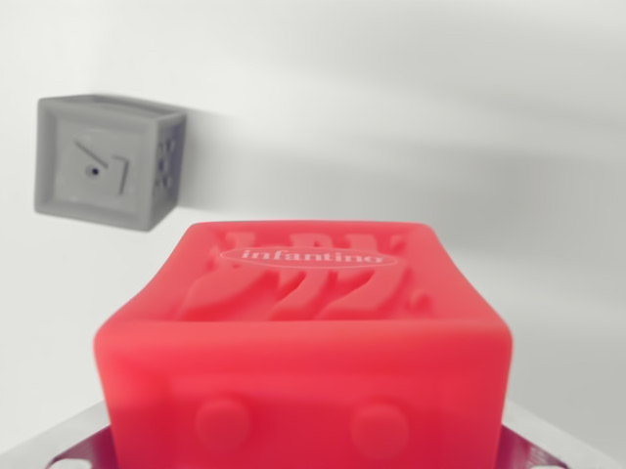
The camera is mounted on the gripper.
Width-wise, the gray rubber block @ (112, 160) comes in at 2.7 inches.
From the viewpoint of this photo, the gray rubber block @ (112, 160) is 9.1 inches away.
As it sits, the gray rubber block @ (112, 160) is 2.0 inches tall.
